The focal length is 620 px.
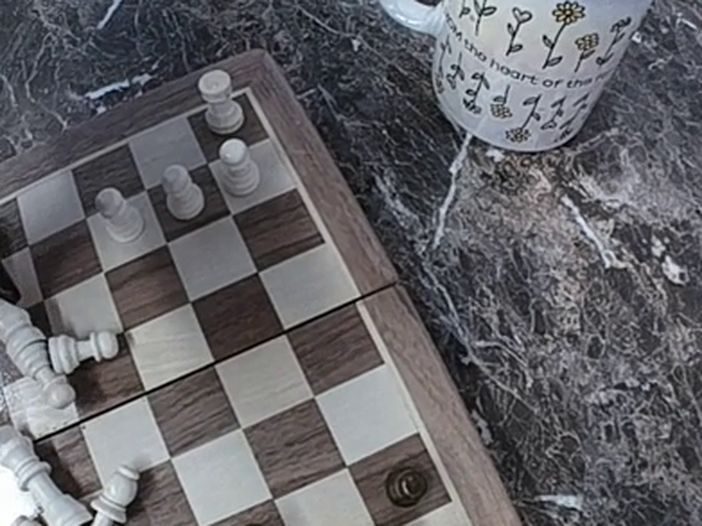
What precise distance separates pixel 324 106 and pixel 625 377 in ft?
0.66

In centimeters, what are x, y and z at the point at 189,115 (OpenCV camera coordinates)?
(-7.6, -7.1, 28.3)

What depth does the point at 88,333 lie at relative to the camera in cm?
24.0

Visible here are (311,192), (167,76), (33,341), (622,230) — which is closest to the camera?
(33,341)

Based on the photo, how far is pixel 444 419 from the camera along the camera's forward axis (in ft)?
0.76

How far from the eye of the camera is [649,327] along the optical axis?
27.5 centimetres

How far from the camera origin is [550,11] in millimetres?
211

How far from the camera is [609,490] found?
246 millimetres

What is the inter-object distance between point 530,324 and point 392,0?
177mm

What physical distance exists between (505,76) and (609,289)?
11.3 cm

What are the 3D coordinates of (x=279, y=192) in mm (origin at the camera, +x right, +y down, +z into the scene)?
(-31, -31, 267)

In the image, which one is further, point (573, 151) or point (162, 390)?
point (573, 151)

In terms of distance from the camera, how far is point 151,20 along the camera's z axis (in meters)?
0.34

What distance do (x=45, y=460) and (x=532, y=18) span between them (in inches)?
10.23

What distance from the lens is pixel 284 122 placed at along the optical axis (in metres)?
0.28

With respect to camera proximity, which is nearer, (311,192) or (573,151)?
(311,192)

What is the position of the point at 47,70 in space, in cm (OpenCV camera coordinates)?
(-17.8, -11.9, 32.6)

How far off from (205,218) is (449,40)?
0.14 m

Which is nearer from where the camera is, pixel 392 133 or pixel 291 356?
pixel 291 356

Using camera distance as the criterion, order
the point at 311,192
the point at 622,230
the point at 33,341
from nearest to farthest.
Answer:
the point at 33,341 → the point at 311,192 → the point at 622,230

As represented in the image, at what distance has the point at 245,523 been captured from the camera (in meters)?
0.21

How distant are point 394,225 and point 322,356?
8.1 centimetres

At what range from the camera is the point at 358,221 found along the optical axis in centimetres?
26.2
